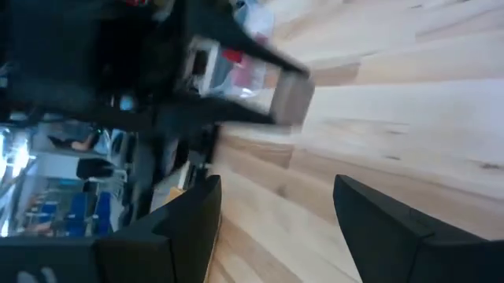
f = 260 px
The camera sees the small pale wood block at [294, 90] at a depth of 16.3 centimetres.
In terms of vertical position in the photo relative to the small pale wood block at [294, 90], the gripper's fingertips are further down.
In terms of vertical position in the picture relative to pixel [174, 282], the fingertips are further up.
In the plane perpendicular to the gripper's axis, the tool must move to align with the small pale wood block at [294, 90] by 1.5 centimetres right and 3.0 centimetres up.
